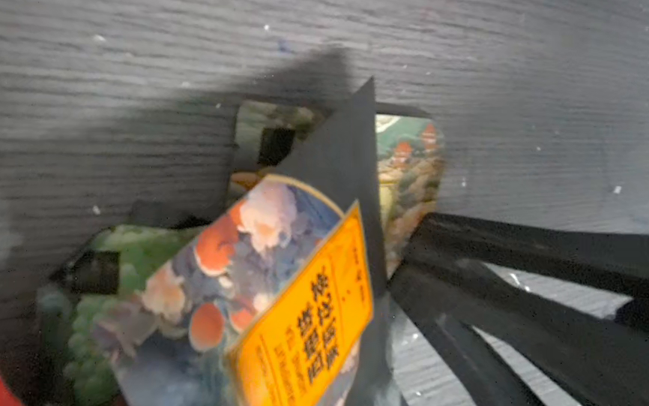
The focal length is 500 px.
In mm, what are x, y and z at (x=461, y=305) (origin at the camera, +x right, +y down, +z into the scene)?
(30, 22, 134)

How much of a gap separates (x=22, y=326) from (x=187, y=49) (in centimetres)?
6.5

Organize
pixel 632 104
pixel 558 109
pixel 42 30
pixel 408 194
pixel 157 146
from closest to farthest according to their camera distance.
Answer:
pixel 42 30 < pixel 157 146 < pixel 408 194 < pixel 558 109 < pixel 632 104

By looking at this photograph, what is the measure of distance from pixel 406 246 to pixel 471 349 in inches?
1.16

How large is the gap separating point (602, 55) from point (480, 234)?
121 millimetres

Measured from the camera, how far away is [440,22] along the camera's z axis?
15.7cm

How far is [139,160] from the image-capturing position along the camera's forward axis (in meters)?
0.102

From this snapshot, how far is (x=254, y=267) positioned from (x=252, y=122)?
0.118 ft

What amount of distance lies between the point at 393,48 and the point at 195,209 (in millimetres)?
70

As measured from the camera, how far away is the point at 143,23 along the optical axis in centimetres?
9.5

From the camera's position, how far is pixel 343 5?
13.0 centimetres

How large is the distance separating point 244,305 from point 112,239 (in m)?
0.028

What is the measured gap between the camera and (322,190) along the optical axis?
0.370ft

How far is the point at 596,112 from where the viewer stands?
23.8cm

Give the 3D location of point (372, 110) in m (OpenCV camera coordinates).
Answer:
(0.010, -0.021, 0.126)

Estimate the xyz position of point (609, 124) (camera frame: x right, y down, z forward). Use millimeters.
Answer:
(114, -32, 249)

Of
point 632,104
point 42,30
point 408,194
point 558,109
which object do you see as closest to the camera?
point 42,30

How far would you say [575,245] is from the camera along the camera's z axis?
0.142 meters

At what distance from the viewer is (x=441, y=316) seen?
14.4 cm

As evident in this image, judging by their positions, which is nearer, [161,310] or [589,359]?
[161,310]

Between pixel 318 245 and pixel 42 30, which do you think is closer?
pixel 42 30

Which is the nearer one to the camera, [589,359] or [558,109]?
[589,359]

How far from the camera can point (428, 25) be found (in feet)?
0.504
